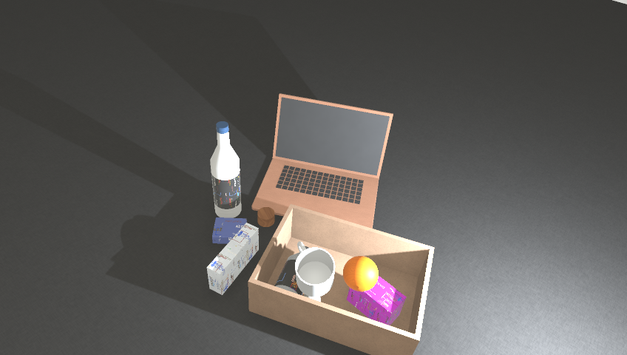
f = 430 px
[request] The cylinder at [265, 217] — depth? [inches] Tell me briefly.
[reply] It's 48 in away.
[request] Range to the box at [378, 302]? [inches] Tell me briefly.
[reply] It's roughly 38 in from the lens.
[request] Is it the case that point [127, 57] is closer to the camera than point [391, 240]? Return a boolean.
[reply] False
